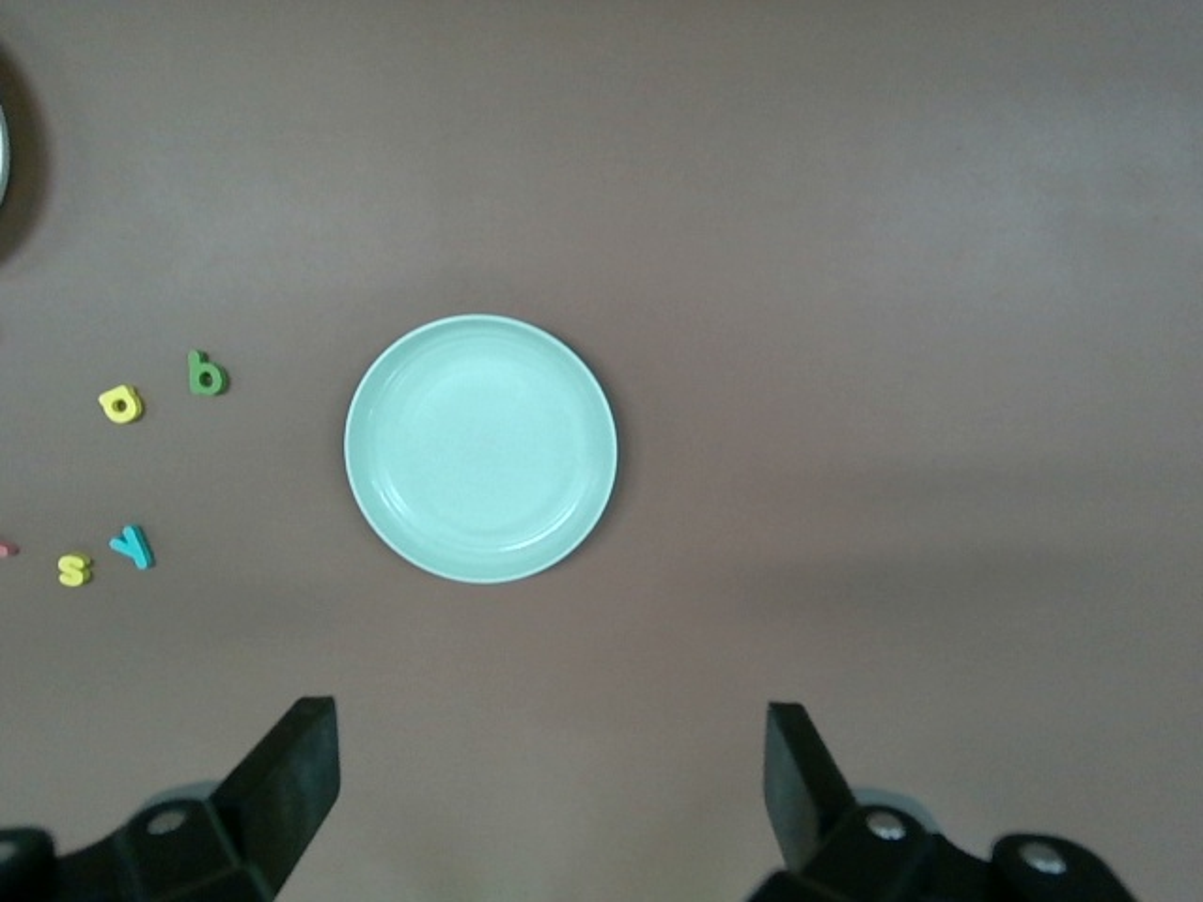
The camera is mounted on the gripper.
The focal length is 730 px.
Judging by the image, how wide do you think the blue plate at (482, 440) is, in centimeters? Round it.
20

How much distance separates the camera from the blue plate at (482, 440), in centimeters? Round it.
55

